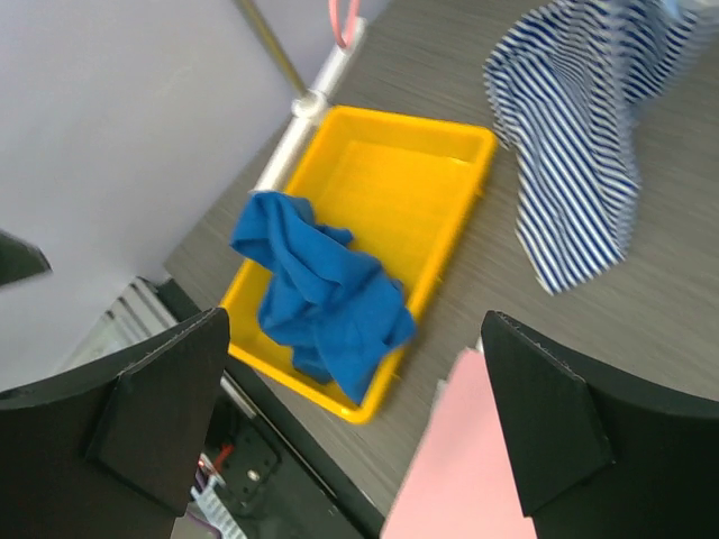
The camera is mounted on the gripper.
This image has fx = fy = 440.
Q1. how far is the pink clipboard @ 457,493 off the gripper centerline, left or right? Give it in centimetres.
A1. About 9.7 centimetres to the right.

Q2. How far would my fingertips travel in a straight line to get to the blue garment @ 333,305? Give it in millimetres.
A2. roughly 359 millimetres

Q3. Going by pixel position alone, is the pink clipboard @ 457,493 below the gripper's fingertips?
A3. Yes.

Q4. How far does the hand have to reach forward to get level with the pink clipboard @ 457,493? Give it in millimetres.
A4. 24 millimetres ahead.

